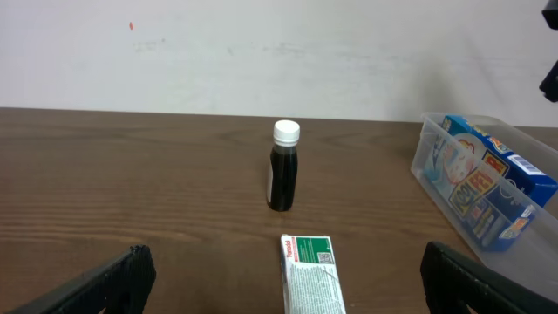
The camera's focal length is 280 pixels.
How far does the spot at (235, 276) lie from the point of view of this shot? Give it in cm. A rough figure will do. Tell me briefly.
Answer: Depth: 28 centimetres.
Where along the depth axis is the spot at (275, 168), counting from the camera? Give it in cm. A rough figure will do. Tell me briefly.
Answer: Somewhere near 34 centimetres.
How far off is the spot at (224, 93) from whoever took this picture? Give it in cm. A rough figure will do. Tell me briefly.
Answer: Looks like 59 centimetres.
What's the depth of the spot at (331, 299) in this frame? Give it in cm. A rough figure will do. Tell me briefly.
Answer: Looks like 24 centimetres.
